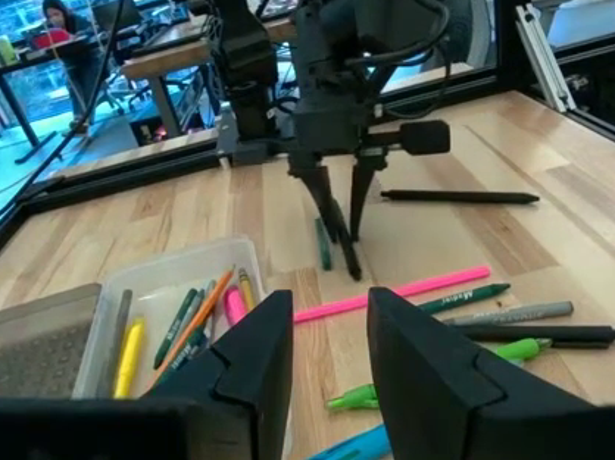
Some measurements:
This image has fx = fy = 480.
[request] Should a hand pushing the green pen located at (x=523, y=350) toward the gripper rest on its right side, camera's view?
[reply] Yes
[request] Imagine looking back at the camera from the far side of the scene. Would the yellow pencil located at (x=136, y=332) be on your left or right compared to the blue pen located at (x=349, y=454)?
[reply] Right
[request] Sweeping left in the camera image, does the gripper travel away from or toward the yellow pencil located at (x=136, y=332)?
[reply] Toward
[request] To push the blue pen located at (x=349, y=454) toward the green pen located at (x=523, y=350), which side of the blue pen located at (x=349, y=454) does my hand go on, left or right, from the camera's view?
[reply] Left
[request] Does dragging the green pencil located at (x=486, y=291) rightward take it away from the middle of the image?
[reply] Yes
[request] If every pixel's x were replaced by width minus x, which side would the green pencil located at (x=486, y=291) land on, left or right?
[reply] Left
